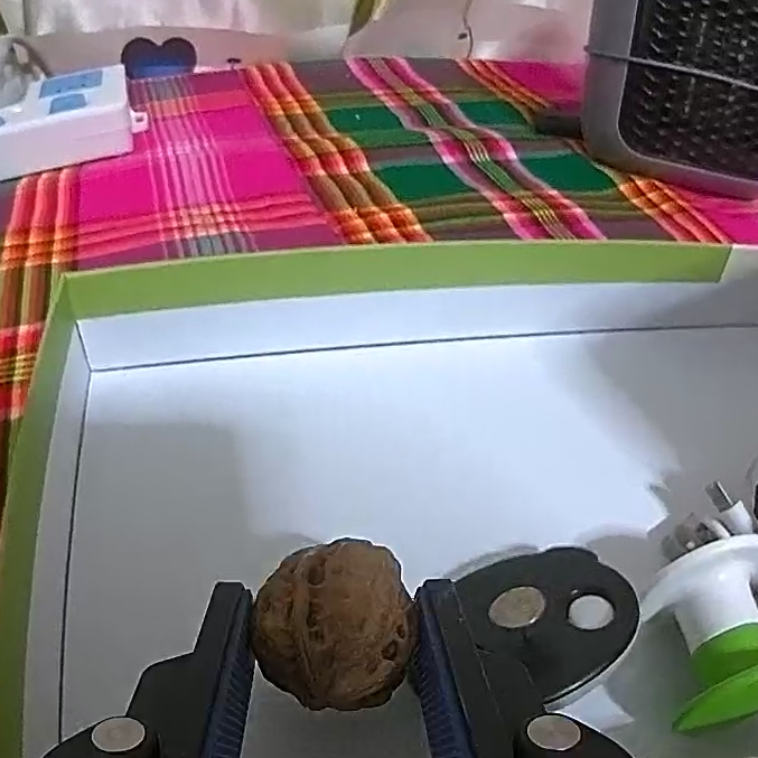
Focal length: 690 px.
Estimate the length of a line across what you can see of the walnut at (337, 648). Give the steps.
Real size: about 2.8 cm
Endpoints: (314, 545), (351, 711)
Size in the image = sqrt((351 - 314)^2 + (711 - 545)^2) = 170 px
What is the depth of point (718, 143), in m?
0.273
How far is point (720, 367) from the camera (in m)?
0.202
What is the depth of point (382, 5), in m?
0.378
